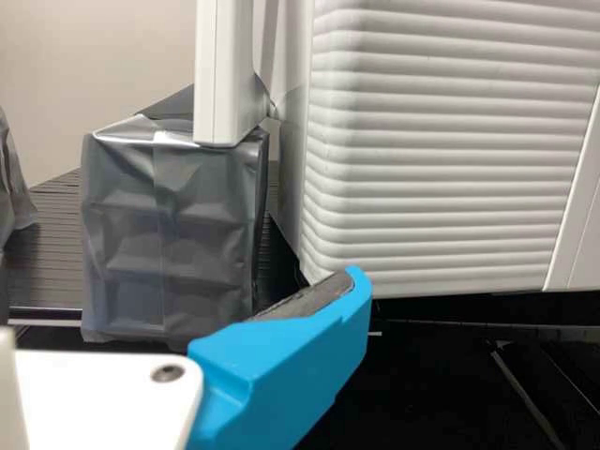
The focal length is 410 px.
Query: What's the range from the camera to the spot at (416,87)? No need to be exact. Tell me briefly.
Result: The spot at (416,87) is at a depth of 17 cm.
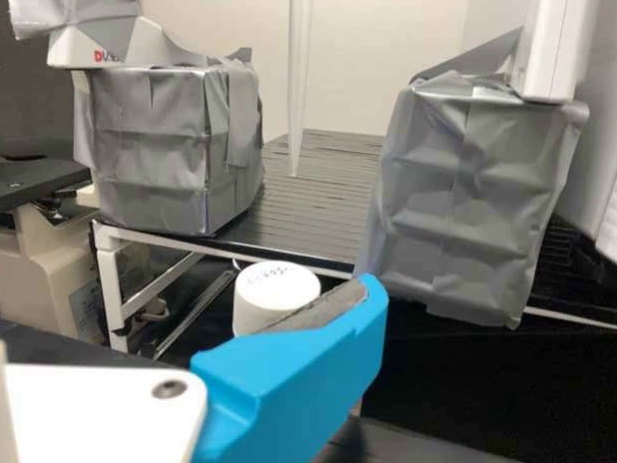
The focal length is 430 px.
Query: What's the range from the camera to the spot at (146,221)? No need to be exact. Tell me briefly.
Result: The spot at (146,221) is at a depth of 32 cm.
